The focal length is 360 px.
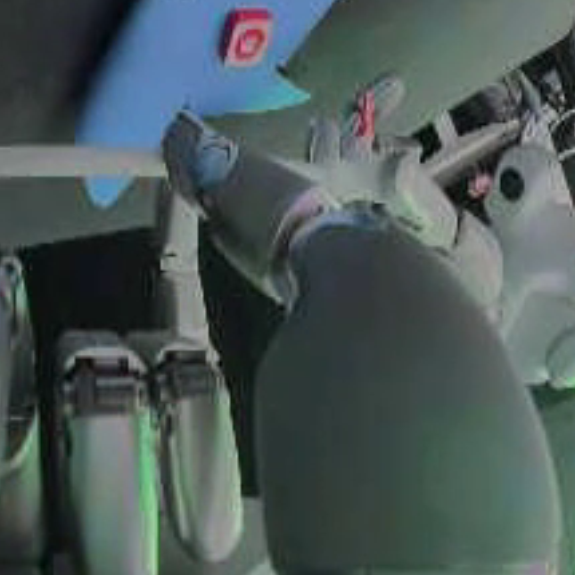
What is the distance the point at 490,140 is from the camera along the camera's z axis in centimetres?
136.1

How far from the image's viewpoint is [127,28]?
0.140 m

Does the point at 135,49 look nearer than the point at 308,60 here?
Yes

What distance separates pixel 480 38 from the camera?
14.97 inches

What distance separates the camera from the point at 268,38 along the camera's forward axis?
177 millimetres

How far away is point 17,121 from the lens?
168mm

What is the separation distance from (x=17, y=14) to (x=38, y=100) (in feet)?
0.193

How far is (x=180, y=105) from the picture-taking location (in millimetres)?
190

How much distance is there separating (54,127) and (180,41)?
107 millimetres

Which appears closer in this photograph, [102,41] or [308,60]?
[102,41]

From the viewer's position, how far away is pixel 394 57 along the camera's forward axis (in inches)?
13.55

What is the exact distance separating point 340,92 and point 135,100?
0.256 m

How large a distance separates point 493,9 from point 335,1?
0.232m

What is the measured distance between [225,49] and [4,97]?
0.410 feet

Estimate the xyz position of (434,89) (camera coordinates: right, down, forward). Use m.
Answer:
(0.218, -0.228, 0.480)

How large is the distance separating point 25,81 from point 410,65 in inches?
14.96

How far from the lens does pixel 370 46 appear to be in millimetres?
306

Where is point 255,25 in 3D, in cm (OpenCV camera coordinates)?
(-1.4, -10.6, 16.5)

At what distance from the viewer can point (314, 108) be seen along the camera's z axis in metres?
0.371

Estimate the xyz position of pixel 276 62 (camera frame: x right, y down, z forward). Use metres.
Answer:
(-0.004, -0.115, 0.215)
